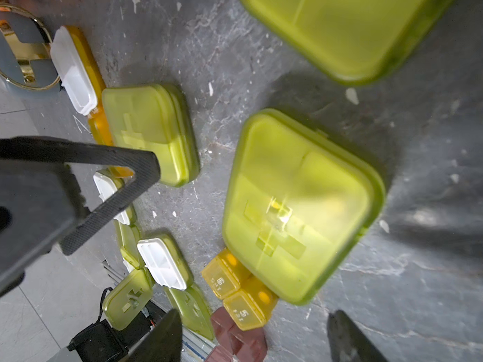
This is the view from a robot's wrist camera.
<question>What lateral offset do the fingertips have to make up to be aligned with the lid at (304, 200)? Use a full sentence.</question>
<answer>The side offset from the fingertips to the lid at (304, 200) works out to 0.020 metres to the right.</answer>
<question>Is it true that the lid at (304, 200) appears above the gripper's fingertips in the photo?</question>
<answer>Yes.</answer>
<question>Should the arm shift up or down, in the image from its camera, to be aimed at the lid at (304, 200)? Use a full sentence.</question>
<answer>To line up on the lid at (304, 200), the camera view shows the gripper should go up.</answer>
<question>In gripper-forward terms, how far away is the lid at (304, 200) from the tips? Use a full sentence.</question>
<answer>In the gripper's forward direction, the gap from the tips to the lid at (304, 200) measures 0.029 metres.</answer>
